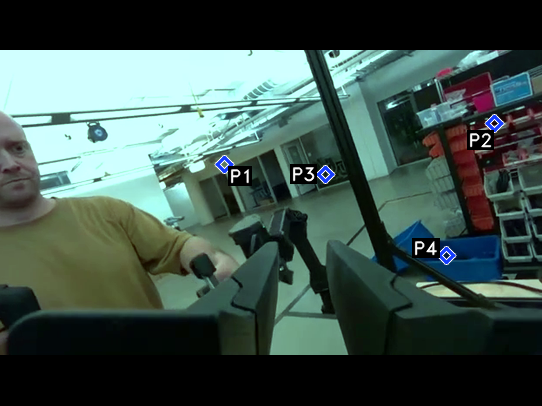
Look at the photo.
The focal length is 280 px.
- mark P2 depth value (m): 1.89
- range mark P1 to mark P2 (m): 4.85
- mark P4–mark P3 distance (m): 3.87
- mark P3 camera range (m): 6.11
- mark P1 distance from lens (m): 6.01
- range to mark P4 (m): 2.40
